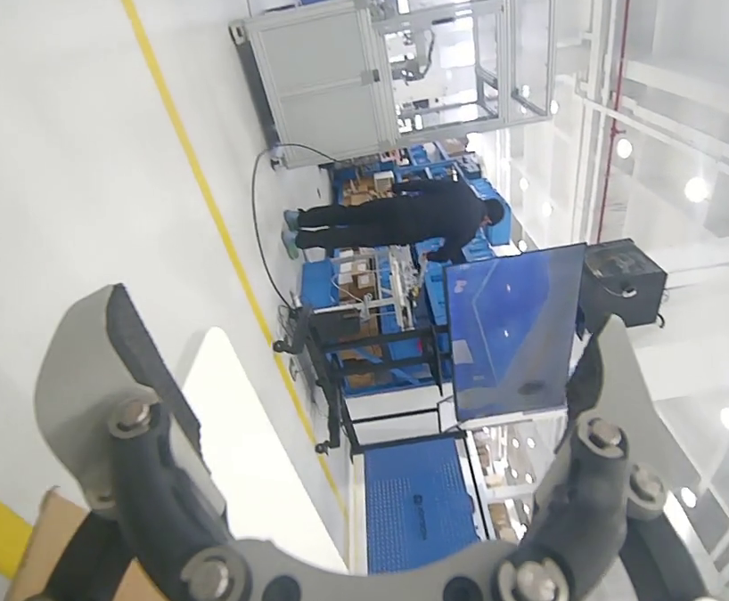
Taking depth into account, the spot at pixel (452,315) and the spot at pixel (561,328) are 0.705 m apart.
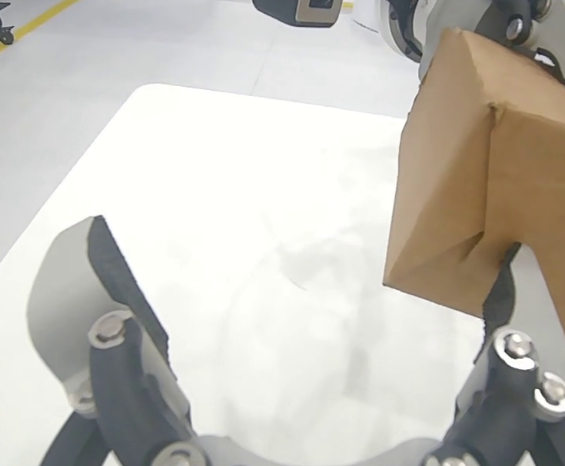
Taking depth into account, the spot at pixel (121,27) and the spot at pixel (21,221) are 1.557 m apart.
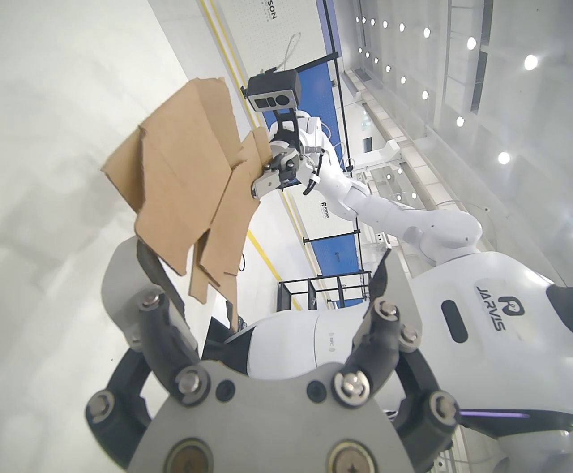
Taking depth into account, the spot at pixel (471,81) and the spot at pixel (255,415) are 5.628 m apart.
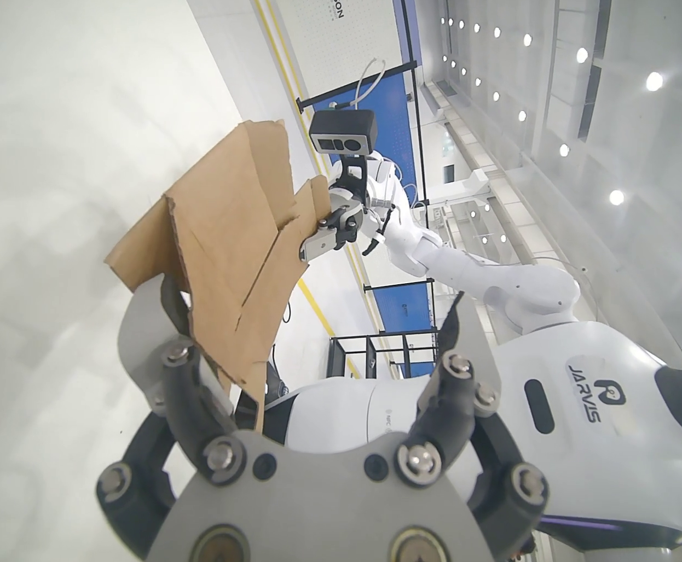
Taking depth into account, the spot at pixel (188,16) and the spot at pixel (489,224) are 6.154 m apart.
